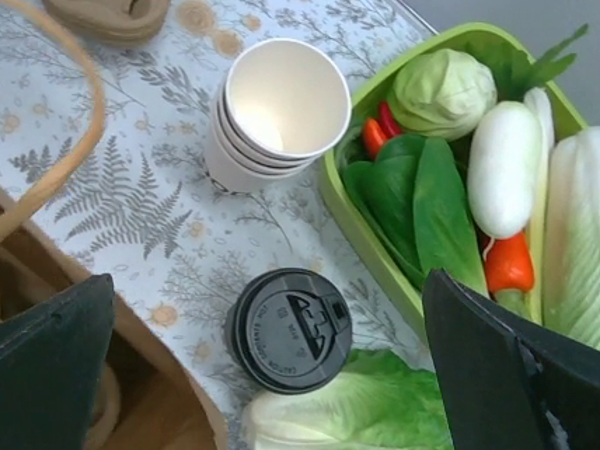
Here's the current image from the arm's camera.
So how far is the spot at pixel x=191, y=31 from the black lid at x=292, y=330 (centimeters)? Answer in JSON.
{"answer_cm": 31.9}
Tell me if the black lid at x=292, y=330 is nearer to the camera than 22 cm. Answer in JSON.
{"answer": false}
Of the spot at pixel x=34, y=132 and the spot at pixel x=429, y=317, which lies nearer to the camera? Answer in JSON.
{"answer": "spot at pixel x=429, y=317"}
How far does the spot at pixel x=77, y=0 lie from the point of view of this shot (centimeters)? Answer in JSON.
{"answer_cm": 42.9}
